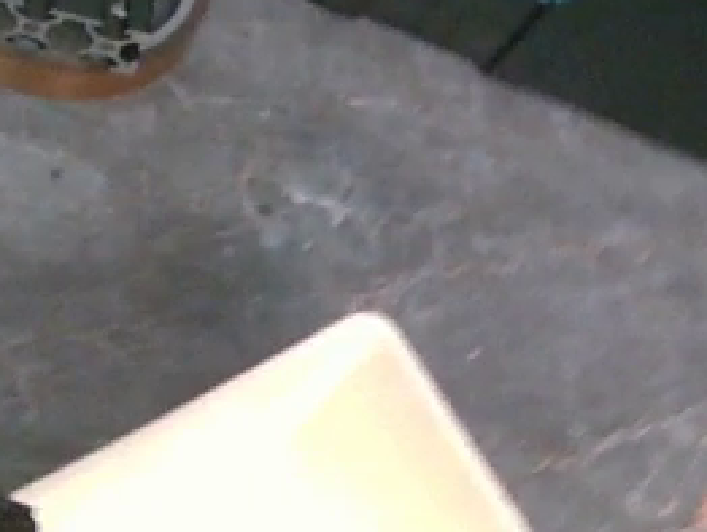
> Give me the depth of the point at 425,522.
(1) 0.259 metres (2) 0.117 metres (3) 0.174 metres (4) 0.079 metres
1
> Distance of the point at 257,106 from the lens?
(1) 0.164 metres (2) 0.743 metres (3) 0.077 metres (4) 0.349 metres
4
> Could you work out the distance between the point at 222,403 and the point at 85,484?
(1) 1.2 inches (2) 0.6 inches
1
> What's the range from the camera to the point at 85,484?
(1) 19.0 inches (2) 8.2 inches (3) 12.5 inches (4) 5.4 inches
2
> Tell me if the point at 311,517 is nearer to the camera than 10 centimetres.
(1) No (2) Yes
1
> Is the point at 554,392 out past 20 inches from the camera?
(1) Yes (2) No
2
